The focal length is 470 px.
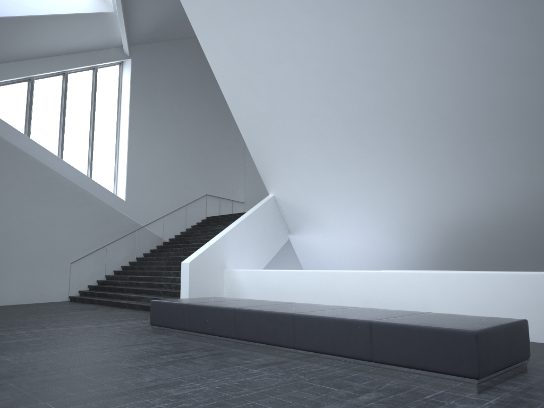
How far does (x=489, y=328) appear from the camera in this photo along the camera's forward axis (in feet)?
15.2

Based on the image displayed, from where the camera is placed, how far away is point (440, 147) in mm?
10186

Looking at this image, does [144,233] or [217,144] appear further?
[217,144]

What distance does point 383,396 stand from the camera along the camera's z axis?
4.25m

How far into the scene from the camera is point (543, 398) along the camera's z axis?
165 inches

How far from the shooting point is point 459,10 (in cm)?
766

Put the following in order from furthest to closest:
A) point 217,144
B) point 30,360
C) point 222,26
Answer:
1. point 217,144
2. point 222,26
3. point 30,360

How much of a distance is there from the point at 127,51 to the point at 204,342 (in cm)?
1476

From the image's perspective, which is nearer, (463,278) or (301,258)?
(463,278)

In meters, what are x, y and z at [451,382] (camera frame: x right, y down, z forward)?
(1.72, 1.71, 4.53)

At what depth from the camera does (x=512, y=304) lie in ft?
25.1

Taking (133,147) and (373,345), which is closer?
(373,345)

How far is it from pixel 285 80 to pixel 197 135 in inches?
461

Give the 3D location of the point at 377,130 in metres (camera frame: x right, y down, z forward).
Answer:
(2.46, -1.71, 11.01)

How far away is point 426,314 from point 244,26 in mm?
8073

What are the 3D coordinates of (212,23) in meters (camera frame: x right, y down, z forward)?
(-1.48, -4.51, 11.76)

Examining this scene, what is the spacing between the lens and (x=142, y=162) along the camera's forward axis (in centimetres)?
1940

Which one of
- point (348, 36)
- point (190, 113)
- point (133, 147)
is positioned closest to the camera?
point (348, 36)

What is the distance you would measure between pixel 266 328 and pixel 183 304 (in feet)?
6.36

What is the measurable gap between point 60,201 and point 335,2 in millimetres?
11475

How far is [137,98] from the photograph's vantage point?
19358 millimetres

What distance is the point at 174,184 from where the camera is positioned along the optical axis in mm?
21036

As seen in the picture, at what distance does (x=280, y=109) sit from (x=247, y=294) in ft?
16.4
